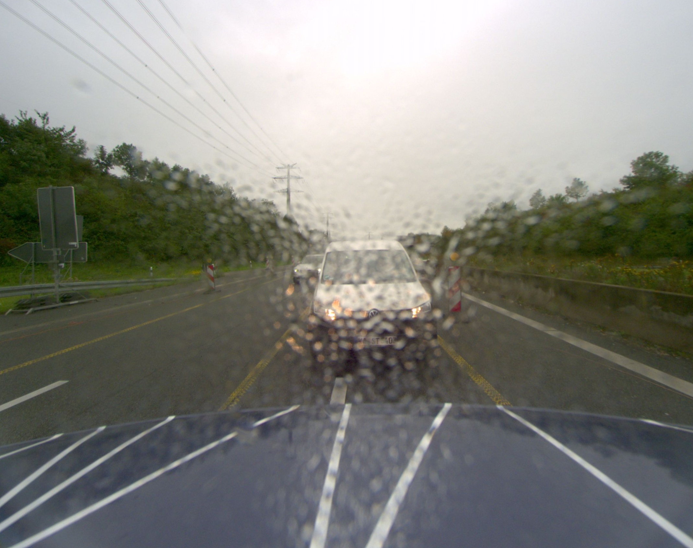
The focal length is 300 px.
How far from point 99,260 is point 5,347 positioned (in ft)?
82.4

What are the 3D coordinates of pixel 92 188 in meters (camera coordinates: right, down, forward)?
(-24.64, -8.32, 28.33)

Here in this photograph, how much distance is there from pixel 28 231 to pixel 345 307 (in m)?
32.0

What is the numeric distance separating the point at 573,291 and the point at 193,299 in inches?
485

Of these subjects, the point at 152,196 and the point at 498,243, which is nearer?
the point at 152,196

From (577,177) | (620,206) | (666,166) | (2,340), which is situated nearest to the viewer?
(2,340)

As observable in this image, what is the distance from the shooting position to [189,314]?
28.9ft

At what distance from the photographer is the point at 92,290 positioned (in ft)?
40.7

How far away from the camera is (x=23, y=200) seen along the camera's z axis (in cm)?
2327

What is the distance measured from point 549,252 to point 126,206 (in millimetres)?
62682

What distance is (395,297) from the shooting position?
14.0 feet

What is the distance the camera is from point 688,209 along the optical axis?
124 ft

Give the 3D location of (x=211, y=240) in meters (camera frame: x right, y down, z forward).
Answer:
(-17.37, -4.37, 37.75)

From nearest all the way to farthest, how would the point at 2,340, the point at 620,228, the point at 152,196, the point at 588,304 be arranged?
the point at 588,304
the point at 2,340
the point at 152,196
the point at 620,228

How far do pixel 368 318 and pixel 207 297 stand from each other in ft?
34.5

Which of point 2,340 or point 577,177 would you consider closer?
point 2,340

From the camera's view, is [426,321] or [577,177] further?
[577,177]

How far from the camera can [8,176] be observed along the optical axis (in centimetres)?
2668

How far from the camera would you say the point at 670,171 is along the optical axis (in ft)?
168

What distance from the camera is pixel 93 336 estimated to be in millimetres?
6510

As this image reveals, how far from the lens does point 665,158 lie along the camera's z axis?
50.2 meters

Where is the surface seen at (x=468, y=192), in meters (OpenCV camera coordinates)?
(2.59, -1.74, 6.16)

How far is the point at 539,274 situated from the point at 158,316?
10843 millimetres
